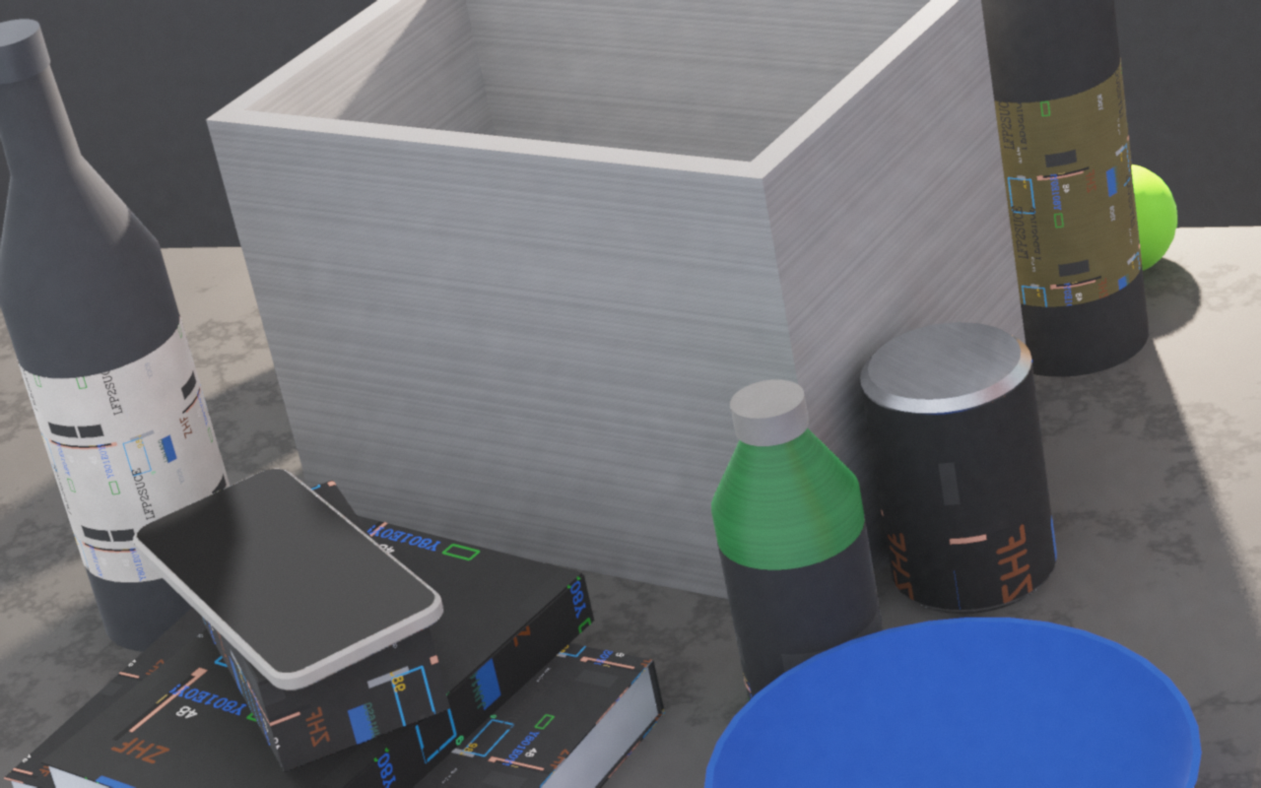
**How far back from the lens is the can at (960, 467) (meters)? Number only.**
1.2

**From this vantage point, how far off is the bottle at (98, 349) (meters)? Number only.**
1.3

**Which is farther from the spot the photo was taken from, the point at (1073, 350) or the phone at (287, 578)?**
point at (1073, 350)

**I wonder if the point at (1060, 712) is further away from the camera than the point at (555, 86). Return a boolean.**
false

